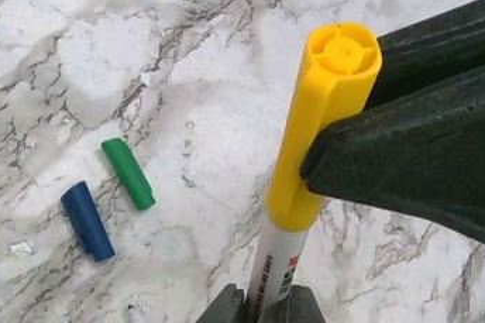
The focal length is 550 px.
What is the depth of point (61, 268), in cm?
27.7
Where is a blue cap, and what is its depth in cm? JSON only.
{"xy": [78, 200], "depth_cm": 27.9}
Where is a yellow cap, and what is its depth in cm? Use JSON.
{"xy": [340, 58], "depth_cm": 8.6}
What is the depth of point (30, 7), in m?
0.294
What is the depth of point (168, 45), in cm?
33.8
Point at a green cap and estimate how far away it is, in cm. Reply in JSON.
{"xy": [121, 158], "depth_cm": 29.7}
